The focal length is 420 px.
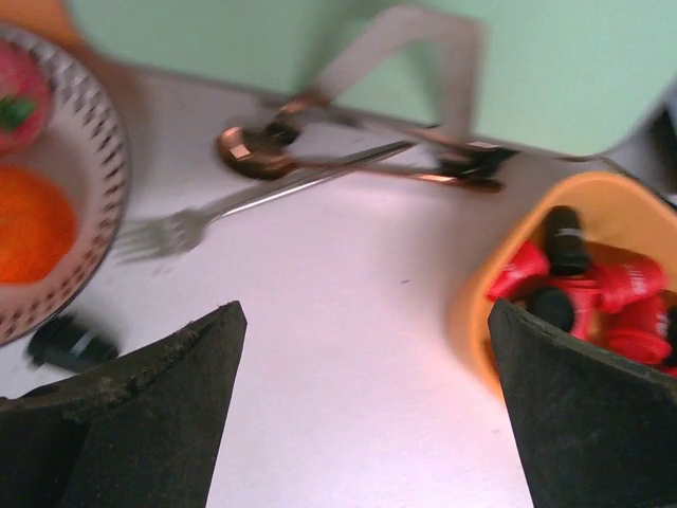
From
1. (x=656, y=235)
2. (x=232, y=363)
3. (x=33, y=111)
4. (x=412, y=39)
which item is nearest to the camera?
(x=232, y=363)

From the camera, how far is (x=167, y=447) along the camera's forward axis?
87mm

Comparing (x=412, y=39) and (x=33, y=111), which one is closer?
(x=412, y=39)

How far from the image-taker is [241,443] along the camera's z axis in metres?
0.264

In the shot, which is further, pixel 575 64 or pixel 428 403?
pixel 428 403

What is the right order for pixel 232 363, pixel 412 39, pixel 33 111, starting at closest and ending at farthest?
1. pixel 232 363
2. pixel 412 39
3. pixel 33 111

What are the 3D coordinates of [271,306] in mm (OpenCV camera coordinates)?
(-45, 34, 278)

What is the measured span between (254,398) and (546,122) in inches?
9.86

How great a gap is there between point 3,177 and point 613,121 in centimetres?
34.3

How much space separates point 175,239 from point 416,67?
183 millimetres

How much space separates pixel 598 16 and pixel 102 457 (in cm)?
26.2

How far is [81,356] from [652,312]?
1.204 ft

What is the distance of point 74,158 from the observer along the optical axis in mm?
263

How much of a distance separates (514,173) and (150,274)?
0.890 feet

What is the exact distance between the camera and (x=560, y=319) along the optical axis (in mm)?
257

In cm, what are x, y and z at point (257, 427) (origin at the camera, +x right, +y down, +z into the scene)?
(-5.3, 11.1, 26.7)

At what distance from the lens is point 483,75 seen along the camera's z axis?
9.00 inches

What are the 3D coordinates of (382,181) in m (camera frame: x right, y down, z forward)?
(0.031, -0.053, 0.298)

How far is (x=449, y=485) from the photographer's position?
0.906ft

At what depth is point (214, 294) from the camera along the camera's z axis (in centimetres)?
27.5

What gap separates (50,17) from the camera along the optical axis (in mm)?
239

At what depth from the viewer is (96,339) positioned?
9.75 inches

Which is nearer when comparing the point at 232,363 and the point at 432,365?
the point at 232,363
